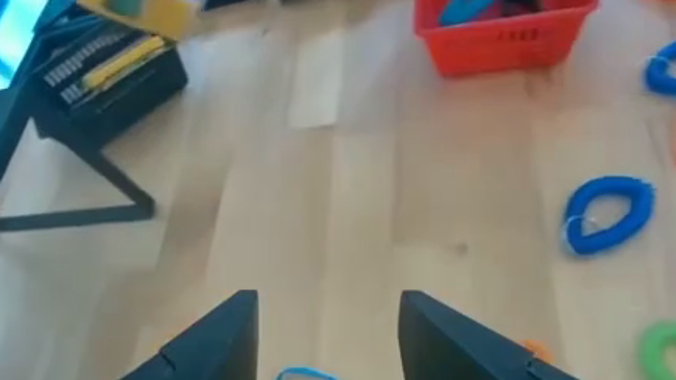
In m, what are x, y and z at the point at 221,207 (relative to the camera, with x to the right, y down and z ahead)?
(-0.095, 0.014, 0.402)

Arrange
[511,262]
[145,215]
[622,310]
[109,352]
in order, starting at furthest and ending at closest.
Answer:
1. [145,215]
2. [109,352]
3. [511,262]
4. [622,310]

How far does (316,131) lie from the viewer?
419mm

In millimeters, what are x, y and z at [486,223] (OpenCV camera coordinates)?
(94, 22, 336)

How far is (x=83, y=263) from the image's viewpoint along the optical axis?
0.409 meters

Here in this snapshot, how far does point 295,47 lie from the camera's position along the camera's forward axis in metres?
0.482

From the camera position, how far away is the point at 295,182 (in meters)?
0.395

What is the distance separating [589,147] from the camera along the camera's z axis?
347 millimetres

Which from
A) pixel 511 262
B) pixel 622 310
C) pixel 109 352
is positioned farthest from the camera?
pixel 109 352

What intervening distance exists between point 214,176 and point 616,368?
1.016 ft

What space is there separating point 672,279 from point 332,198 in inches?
8.24

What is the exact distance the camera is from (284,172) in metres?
0.404

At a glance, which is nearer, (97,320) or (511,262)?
(511,262)

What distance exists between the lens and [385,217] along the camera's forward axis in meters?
0.358

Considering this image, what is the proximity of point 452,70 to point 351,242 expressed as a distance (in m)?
0.157

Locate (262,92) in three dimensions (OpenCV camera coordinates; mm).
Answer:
(-70, -88, 462)

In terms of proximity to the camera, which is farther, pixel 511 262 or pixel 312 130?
pixel 312 130

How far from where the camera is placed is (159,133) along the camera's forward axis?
18.58 inches

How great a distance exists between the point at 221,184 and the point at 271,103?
0.089m

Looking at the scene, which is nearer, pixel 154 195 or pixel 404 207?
pixel 404 207

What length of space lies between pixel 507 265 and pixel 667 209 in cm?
9.4

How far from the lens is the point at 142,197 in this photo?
0.403 m

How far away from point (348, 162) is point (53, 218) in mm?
284
